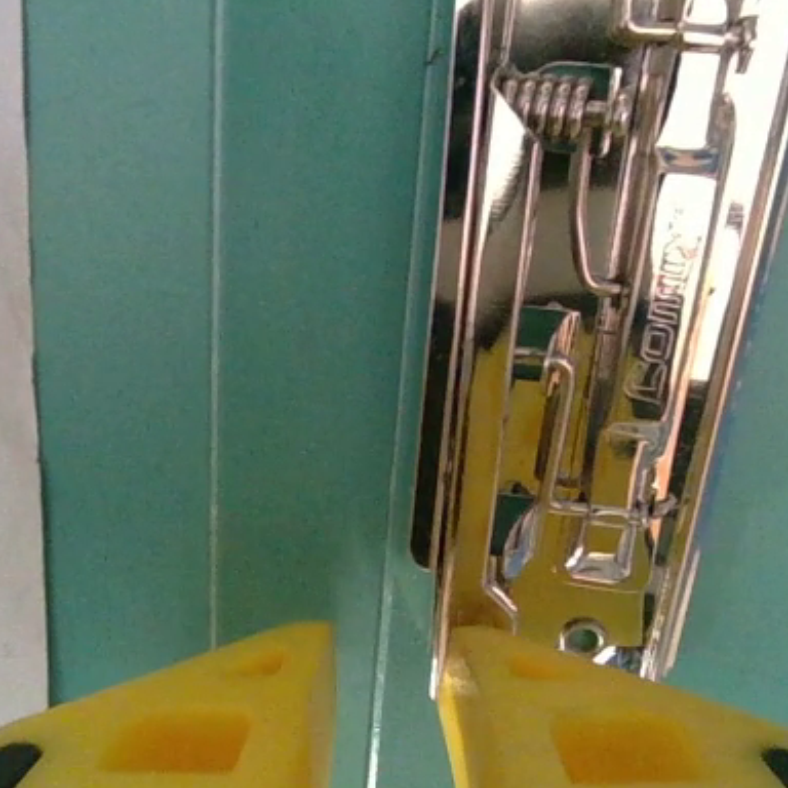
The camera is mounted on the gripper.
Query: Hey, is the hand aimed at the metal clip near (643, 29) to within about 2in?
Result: No
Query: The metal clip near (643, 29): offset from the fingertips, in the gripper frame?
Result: 0.9in right, 2.7in up, 0.4in forward
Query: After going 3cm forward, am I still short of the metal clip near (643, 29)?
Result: No
